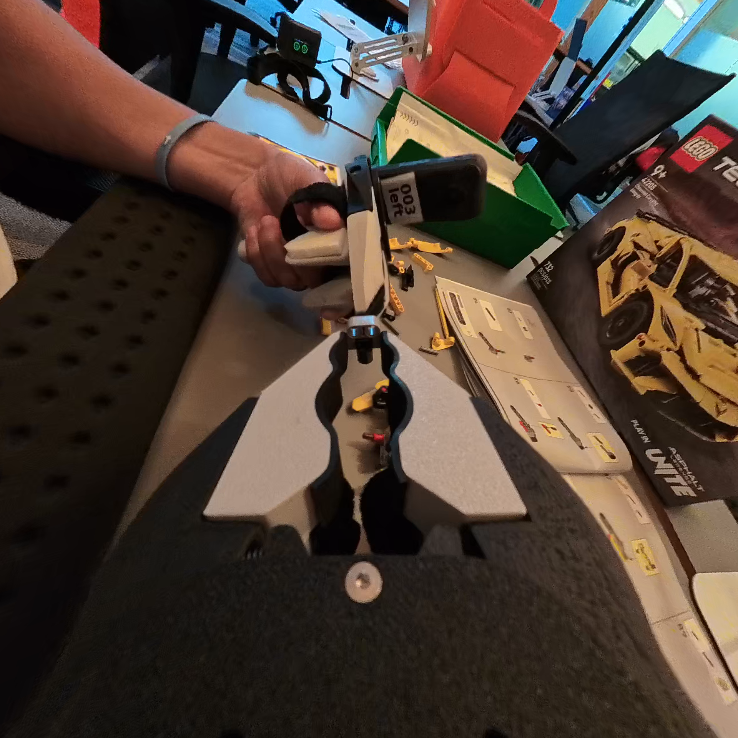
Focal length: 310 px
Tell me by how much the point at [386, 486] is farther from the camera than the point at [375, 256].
about 2.1in
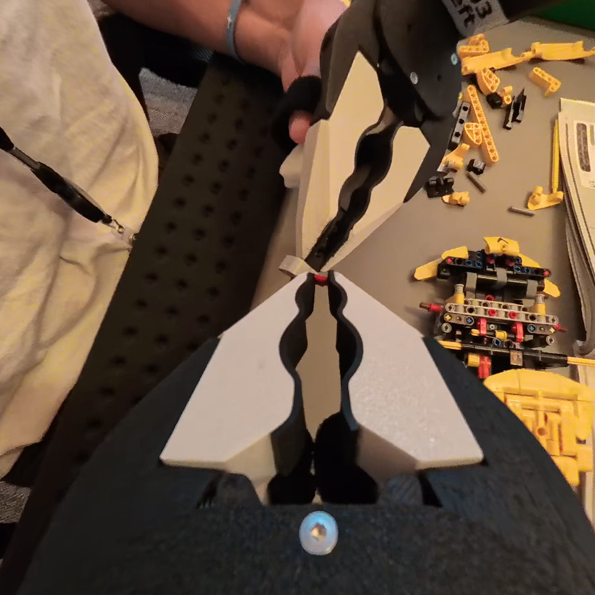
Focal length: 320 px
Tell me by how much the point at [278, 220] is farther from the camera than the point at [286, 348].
about 7.6in
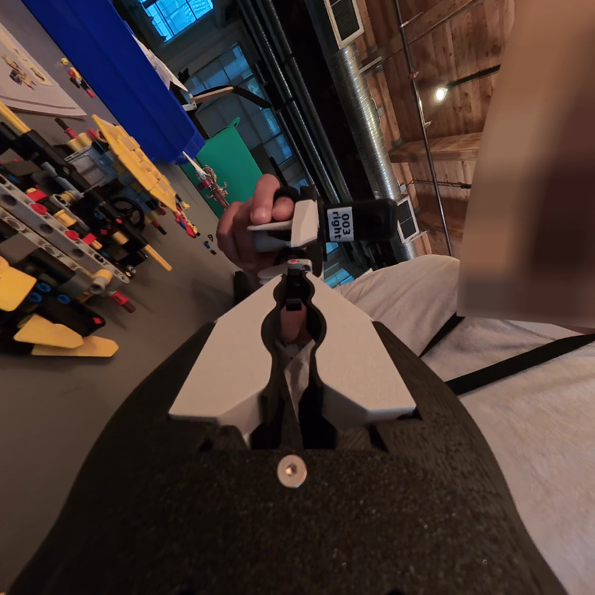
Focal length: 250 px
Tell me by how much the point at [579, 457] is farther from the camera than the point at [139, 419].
about 5.1in
